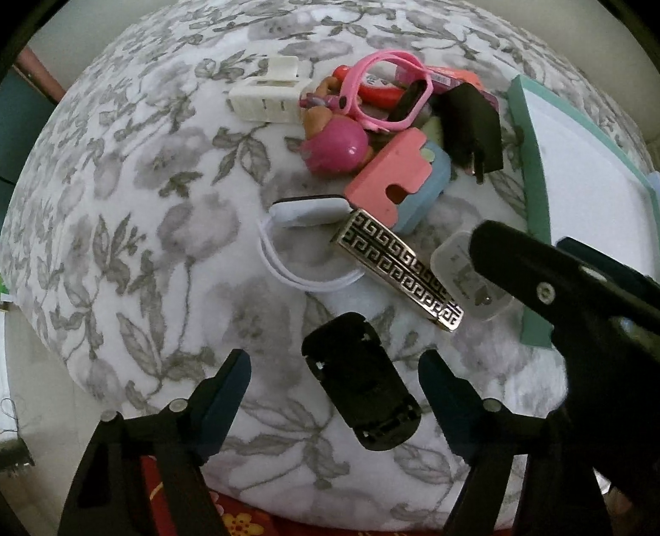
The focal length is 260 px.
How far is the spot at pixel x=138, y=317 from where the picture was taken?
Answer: Around 14.7cm
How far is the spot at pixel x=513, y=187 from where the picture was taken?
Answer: Around 15.4cm
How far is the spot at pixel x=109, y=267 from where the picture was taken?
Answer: Around 15.6cm
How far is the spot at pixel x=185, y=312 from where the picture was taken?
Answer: Around 14.6cm
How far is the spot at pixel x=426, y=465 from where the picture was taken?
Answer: Around 12.2cm
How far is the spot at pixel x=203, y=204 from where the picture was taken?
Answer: Around 15.9cm
